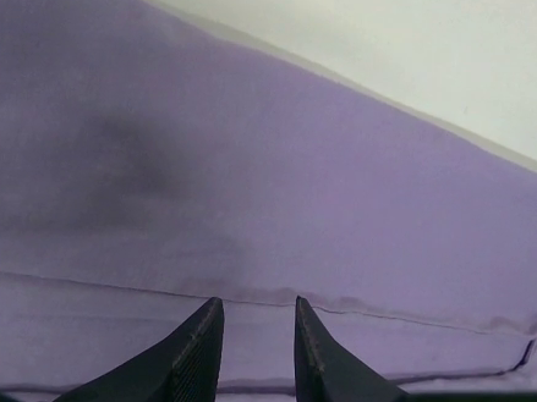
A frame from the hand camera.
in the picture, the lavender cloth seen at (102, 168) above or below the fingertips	Above.
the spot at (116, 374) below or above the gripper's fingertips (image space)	Below.
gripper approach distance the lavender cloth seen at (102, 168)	3.7 centimetres.
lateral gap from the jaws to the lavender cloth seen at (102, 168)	Left: 5.0 centimetres.
